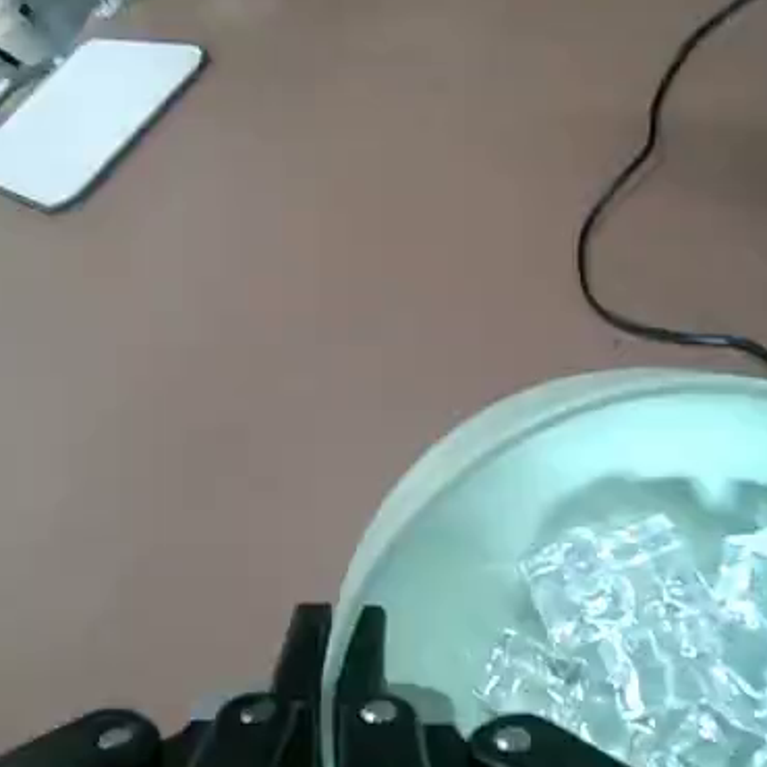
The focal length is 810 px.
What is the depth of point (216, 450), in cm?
50.5
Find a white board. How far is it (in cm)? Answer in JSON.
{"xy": [88, 108], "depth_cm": 91.2}
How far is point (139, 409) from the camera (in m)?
0.564
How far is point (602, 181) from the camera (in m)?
0.487
